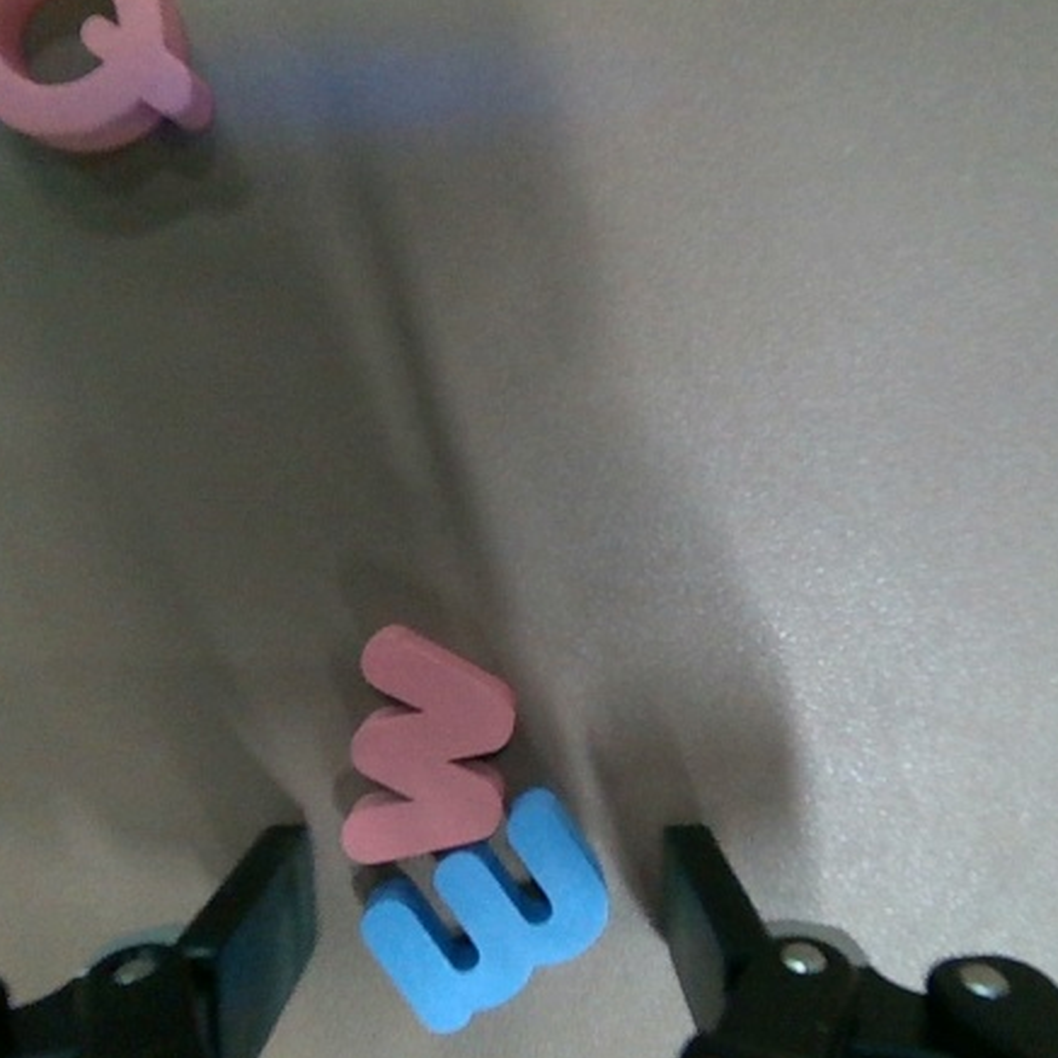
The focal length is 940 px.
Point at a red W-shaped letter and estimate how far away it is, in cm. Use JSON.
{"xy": [441, 802], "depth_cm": 14.5}
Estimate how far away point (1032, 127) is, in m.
0.143
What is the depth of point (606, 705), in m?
0.150
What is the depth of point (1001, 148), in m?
0.143
